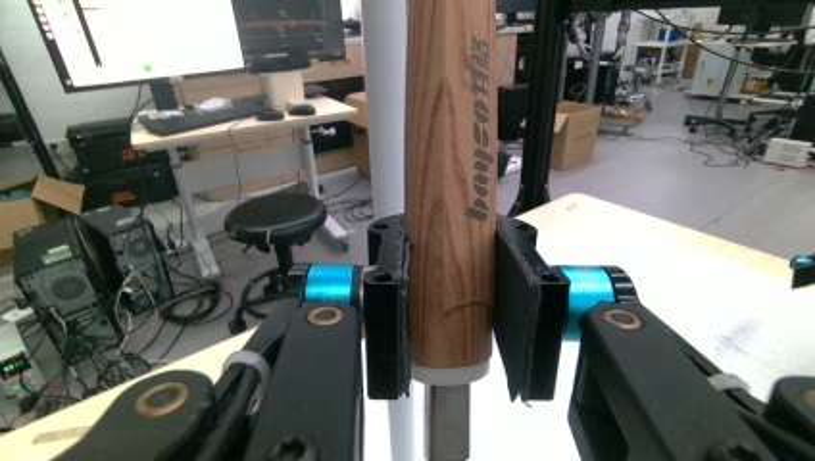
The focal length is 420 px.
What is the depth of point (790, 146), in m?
2.751
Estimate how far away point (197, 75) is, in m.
1.619
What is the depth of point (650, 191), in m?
2.528
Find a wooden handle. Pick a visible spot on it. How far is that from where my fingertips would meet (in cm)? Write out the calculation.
Where the fingertips would meet: at (443, 258), depth ~ 11.4 cm
Wooden handle: at (450, 131), depth ~ 9.2 cm
Forward = object depth - fingertip depth = 9.2 - 11.4 = -2.2 cm
Right of the fingertips ~ 0.0 cm
Down from the fingertips ~ -2.9 cm
Distance = sqrt(forward**2 + right**2 + down**2) = sqrt((-2.2)**2 + 0.0**2 + (-2.9)**2) = 3.6 cm
